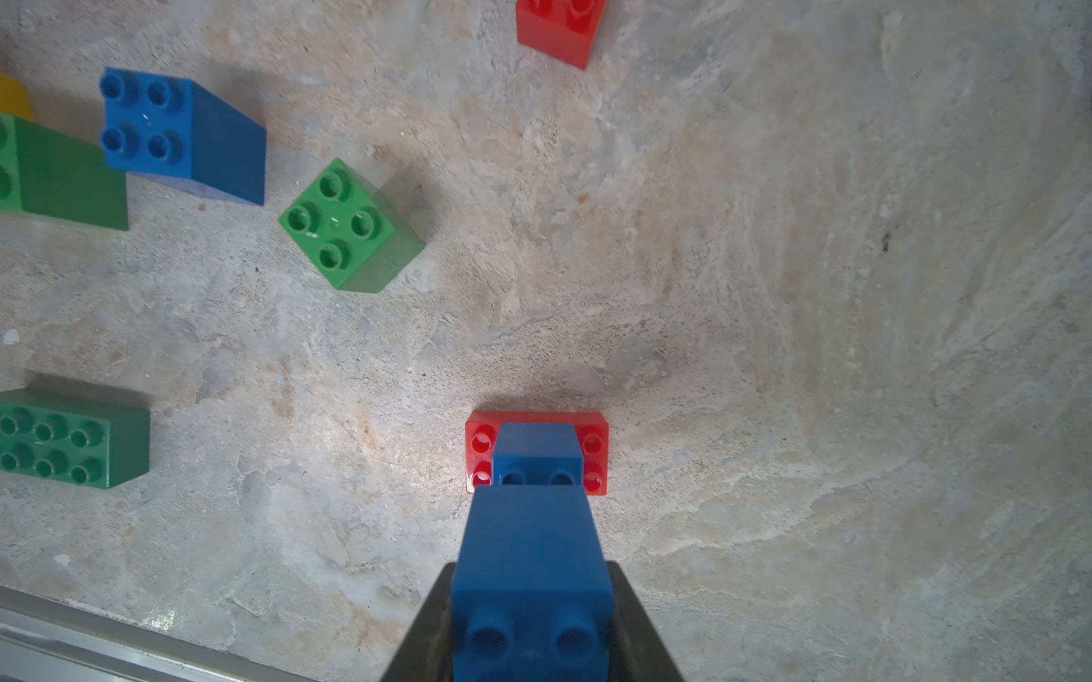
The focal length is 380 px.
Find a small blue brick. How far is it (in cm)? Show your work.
Position in the image: (536, 453)
Edges: (493, 453), (582, 453)
Apparent size = 582 - 493 = 89 px
Actual size: about 3.1 cm
Depth = focal length * actual size / apparent size = 380 * 3.1 / 89 = 13.2 cm
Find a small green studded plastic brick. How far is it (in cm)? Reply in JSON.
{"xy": [343, 223], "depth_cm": 14.1}
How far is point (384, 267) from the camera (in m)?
0.16
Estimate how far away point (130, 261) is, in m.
0.18
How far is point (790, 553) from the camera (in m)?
0.20
